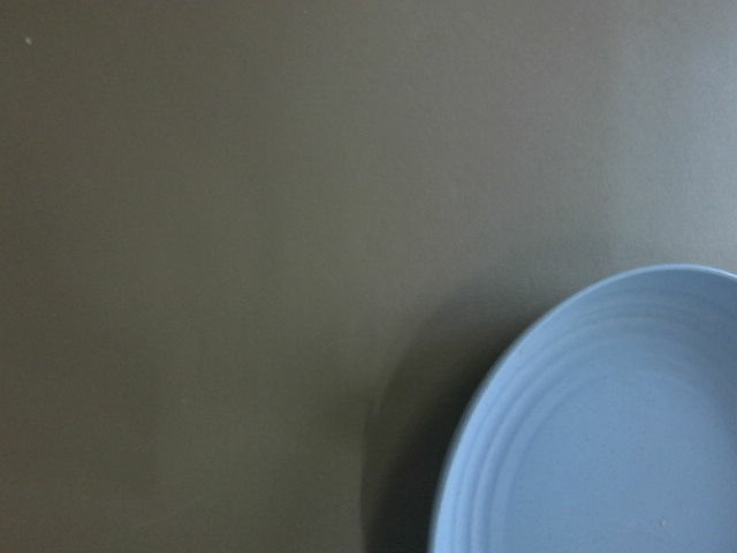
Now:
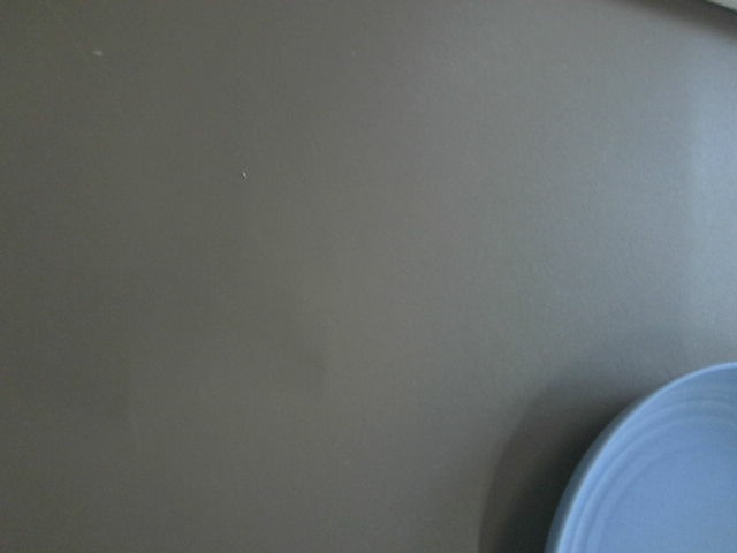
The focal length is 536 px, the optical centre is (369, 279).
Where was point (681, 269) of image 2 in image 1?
[606, 165]
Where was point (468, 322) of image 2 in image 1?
[340, 227]
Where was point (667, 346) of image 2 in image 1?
[591, 255]
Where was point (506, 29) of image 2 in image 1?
out of view
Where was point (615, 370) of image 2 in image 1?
[528, 283]
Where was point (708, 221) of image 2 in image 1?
[638, 110]
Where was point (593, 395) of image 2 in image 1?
[502, 313]
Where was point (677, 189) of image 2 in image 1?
[599, 72]
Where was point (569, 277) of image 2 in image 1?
[468, 174]
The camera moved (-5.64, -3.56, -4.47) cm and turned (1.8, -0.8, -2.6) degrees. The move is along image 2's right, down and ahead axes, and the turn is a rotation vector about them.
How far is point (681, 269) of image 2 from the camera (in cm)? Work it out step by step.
Same point in image 1: (606, 165)
Lens distortion: small
Corrected for the turn = (606, 165) rotated by (-1.8, 0.8, 2.6) degrees = (618, 193)
Parallax in y = 193 - 269 = -76 px
Pixels from centre = 193 - 279 = -86 px
Depth = (focal length * move down - pixels from centre * move ahead) / parallax = (536 * (-3.56) - (-86) * (-4.47)) / (-76) = (-1908.16 - 384.42) / (-76) = -2292.58 / (-76) = 30.2 cm
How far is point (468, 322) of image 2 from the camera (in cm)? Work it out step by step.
Same point in image 1: (340, 227)
Lens distortion: small
Corrected for the turn = (340, 227) rotated by (-1.8, 0.8, 2.6) degrees = (350, 243)
Parallax in x = 350 - 468 = -118 px
Pixels from centre = 350 - 369 = -19 px
Depth = (focal length * move right - pixels from centre * move ahead) / parallax = (536 * (-5.64) - (-19) * (-4.47)) / (-118) = (-3023.04 - 84.93) / (-118) = -3107.97 / (-118) = 26.3 cm
